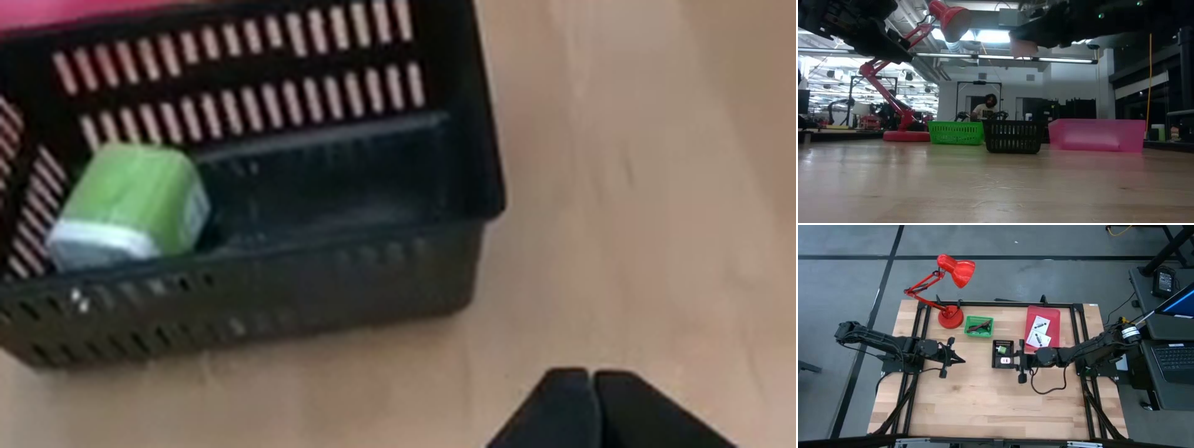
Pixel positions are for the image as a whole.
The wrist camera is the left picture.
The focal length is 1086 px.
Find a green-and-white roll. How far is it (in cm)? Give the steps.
Position in the image: (125, 205)
Edge pixels: (63, 213), (204, 191)
Apparent size = sqrt((204 - 63)^2 + (213 - 191)^2) = 143 px
Actual size ≈ 4.1 cm
Depth = focal length * actual size / apparent size = 1086 * 4.1 / 143 = 31.1 cm
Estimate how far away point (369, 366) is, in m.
0.302
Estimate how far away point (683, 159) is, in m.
0.340
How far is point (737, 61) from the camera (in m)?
0.367
